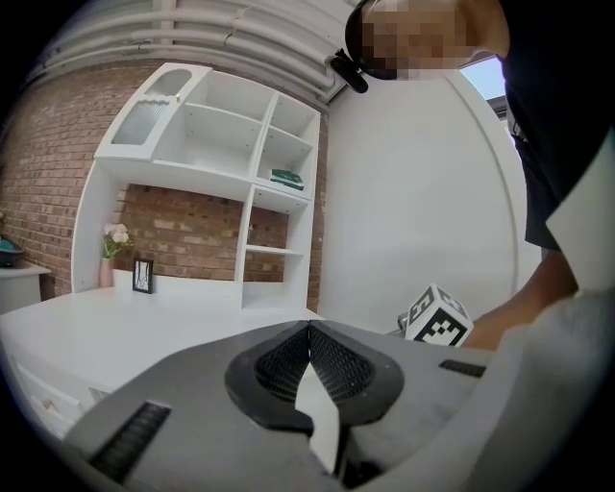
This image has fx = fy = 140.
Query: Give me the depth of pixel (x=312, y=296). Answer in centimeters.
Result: 106.9
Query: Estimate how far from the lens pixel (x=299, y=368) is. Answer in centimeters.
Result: 8.8
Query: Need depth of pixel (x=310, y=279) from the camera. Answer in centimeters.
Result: 106.8
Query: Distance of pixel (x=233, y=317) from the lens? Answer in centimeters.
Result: 44.2
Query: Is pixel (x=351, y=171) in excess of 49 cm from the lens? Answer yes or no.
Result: yes
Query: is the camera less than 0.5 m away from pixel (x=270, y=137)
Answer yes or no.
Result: no
